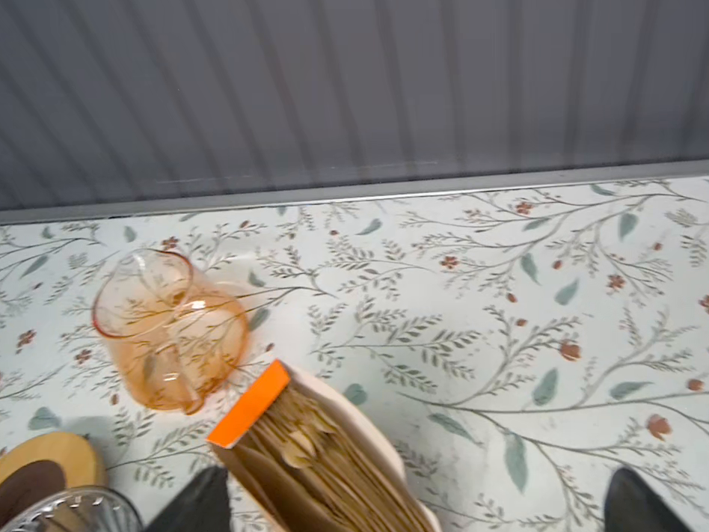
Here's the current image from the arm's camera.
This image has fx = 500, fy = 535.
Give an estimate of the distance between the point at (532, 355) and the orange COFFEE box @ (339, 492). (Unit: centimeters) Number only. 18.2
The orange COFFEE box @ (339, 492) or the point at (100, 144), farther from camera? point at (100, 144)
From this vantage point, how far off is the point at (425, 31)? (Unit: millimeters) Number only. 426
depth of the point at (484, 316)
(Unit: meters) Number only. 0.415
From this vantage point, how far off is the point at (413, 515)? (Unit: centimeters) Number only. 29.9
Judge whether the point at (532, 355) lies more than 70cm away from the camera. No.
